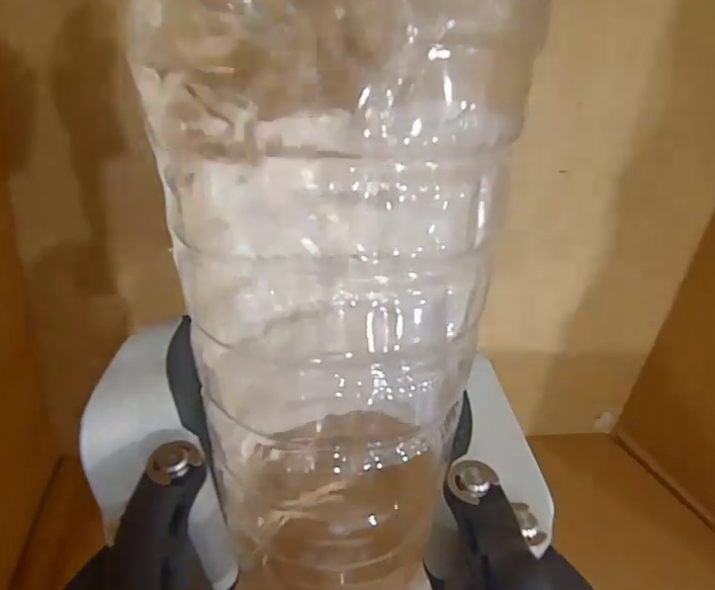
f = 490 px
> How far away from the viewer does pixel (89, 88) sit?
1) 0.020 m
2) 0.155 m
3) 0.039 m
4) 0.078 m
2
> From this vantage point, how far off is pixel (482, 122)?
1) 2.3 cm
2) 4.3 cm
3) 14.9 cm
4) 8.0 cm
4
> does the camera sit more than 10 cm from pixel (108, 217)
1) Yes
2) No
1
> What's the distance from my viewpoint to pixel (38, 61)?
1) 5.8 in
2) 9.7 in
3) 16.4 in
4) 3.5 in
1
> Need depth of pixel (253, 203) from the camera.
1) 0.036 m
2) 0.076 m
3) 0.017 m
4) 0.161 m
2
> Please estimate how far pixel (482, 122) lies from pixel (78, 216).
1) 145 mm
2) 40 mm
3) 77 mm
1
